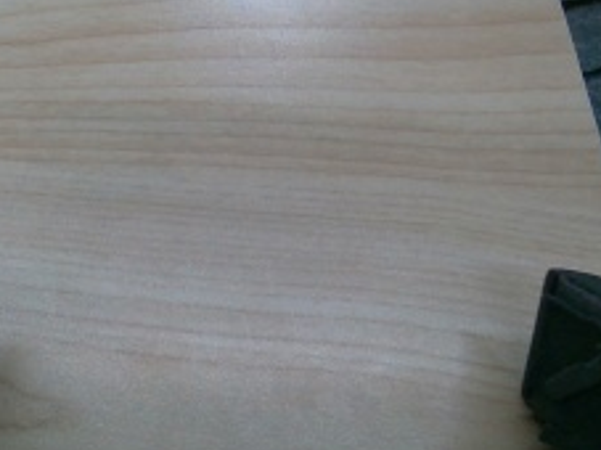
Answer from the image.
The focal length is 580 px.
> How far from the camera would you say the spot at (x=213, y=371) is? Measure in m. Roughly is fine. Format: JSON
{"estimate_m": 0.10}
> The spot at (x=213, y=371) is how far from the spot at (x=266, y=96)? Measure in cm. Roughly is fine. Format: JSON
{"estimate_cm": 6}
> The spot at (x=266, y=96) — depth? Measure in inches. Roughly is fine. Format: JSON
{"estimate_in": 5}
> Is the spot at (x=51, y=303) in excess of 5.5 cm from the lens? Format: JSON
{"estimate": true}
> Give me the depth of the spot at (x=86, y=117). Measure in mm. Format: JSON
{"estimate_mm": 117}
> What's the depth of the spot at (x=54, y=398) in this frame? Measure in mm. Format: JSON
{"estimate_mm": 88}
